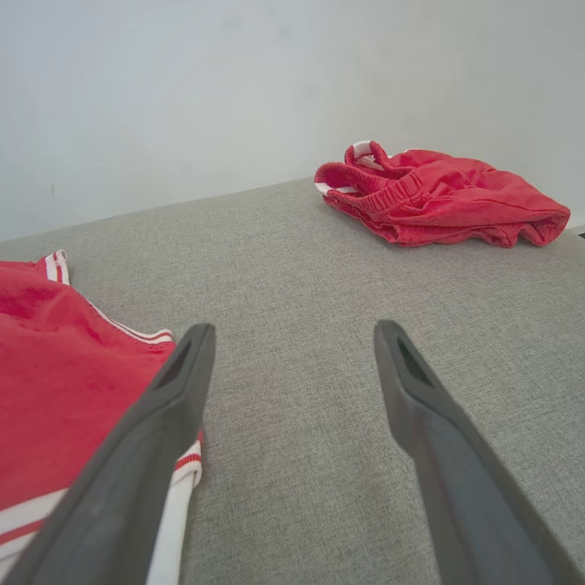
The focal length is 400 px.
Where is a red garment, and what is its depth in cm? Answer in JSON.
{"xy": [425, 196], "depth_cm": 28.9}
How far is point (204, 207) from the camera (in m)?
0.41
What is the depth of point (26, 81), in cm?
46.5
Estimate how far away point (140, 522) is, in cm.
6.6
